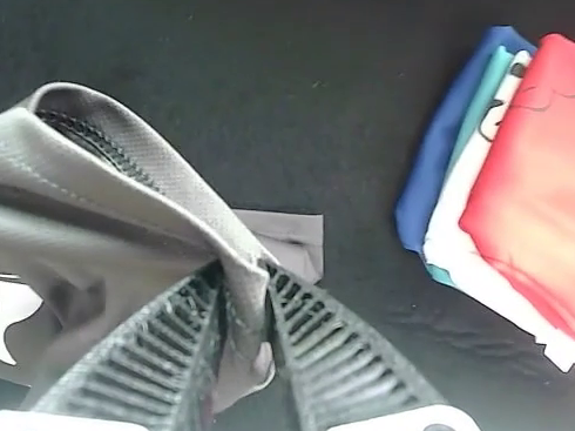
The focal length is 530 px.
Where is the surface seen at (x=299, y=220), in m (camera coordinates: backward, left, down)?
(-0.326, -0.008, 0.003)

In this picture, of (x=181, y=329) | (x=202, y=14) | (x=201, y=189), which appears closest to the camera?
(x=181, y=329)

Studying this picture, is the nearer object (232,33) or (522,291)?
(522,291)

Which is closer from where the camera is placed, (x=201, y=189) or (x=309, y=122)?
(x=201, y=189)

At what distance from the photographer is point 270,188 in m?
0.327

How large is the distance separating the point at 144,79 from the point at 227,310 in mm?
239

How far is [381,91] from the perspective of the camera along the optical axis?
0.343 metres

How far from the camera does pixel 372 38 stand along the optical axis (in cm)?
34.6

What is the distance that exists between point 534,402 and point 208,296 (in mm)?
286

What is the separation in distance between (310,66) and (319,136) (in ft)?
0.155

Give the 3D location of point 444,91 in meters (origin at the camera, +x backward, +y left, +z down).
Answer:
(-0.348, -0.104, -0.083)

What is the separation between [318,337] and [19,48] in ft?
0.989

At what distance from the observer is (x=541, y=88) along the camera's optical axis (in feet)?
0.906

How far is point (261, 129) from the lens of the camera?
0.331 meters

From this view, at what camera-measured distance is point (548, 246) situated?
258 millimetres

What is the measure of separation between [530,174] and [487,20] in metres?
0.146

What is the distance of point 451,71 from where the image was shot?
0.350 m

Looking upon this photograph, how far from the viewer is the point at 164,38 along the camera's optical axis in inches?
13.02

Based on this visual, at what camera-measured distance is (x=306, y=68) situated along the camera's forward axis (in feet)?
1.113

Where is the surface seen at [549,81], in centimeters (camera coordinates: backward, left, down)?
(-27.7, -13.8, -7.1)

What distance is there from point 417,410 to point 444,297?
26.0 cm

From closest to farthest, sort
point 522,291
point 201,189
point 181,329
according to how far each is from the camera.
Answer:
1. point 181,329
2. point 201,189
3. point 522,291
